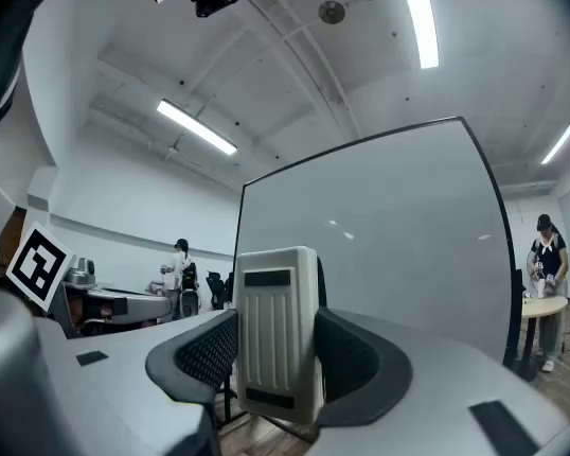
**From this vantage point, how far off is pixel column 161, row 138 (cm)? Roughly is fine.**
211 centimetres.

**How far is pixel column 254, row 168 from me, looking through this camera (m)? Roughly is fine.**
Maybe 3.23 metres.

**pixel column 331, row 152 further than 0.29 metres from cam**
Yep.

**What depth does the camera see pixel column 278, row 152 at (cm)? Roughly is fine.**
297 centimetres, roughly.

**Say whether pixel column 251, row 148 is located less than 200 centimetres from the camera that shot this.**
Nope.

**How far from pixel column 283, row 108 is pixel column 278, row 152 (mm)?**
It's about 928 millimetres.

